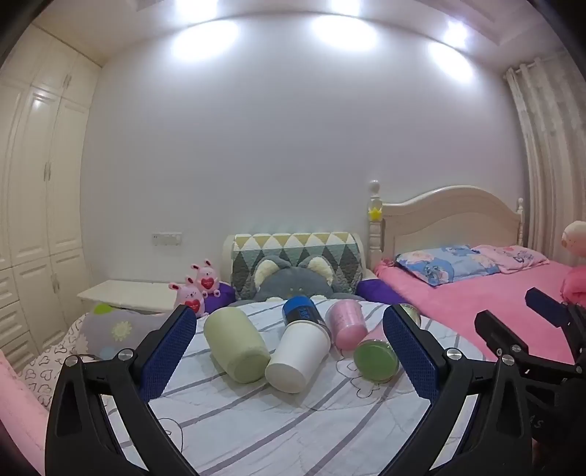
Find the distance between point (111, 218) and the camera. Roughly is fine.
128 centimetres
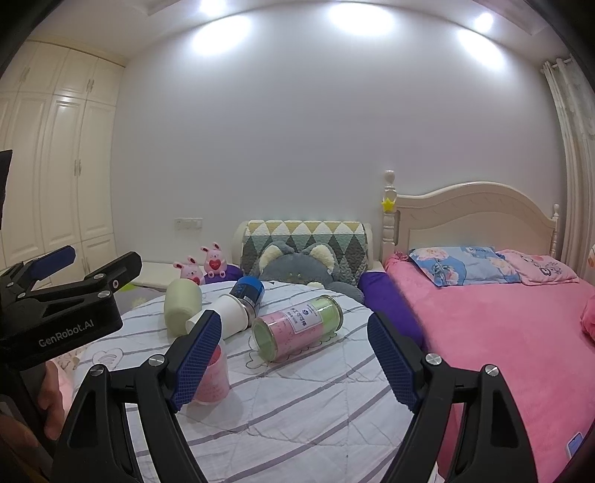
Find the distance between point (202, 147) and the camera. Roughly is fine.
131 centimetres
